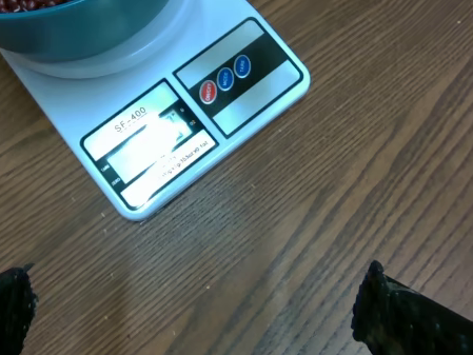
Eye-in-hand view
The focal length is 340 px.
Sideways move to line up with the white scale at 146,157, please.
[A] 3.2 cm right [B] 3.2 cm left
[B] 3.2 cm left

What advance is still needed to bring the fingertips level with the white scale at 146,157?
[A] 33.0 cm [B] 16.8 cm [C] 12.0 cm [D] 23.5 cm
[C] 12.0 cm

